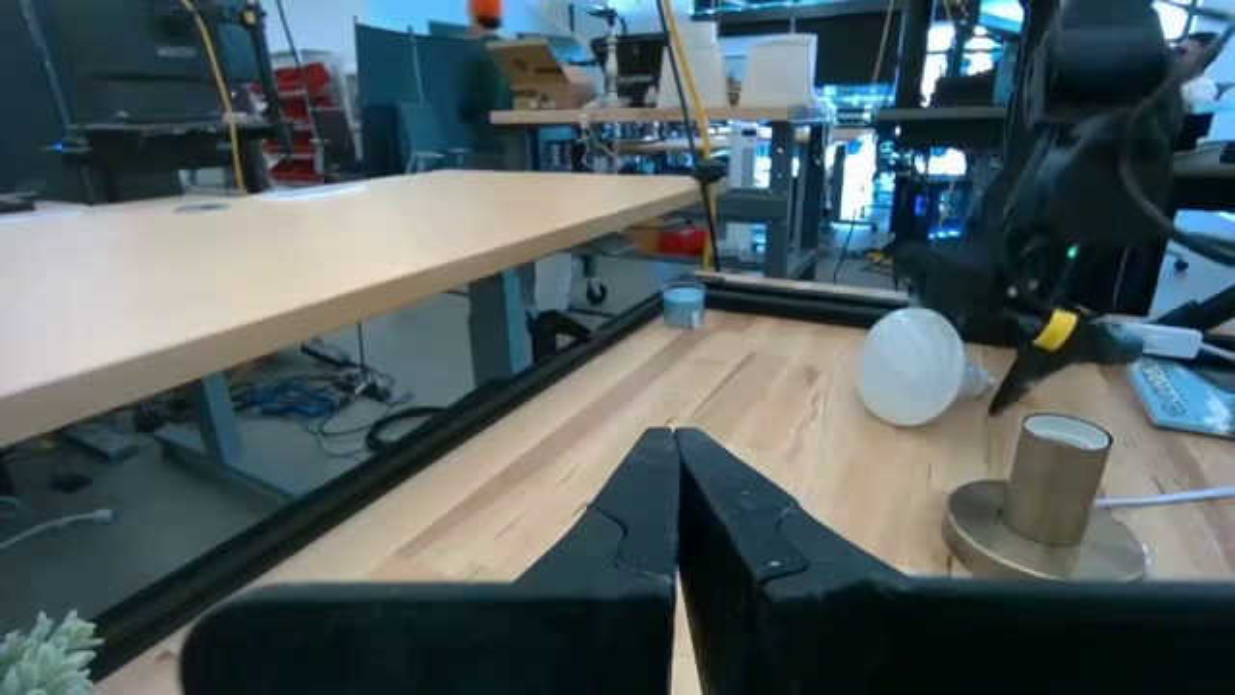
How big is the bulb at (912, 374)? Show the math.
True size ≈ 9.1 cm
Edge pixels: (912, 309), (912, 425)
Size in pixels = 425 - 309 = 116 px
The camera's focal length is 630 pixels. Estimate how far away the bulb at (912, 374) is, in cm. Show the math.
Distance from the camera = focal length × true size / size in pixels = 630 × 9.1 / 116 = 49.4 cm
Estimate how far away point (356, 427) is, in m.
2.06
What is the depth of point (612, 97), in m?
2.52
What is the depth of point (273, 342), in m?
0.45
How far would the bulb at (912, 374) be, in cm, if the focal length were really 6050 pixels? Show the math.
Distance from the camera = focal length × true size / size in pixels = 6050 × 9.1 / 116 = 474.6 cm
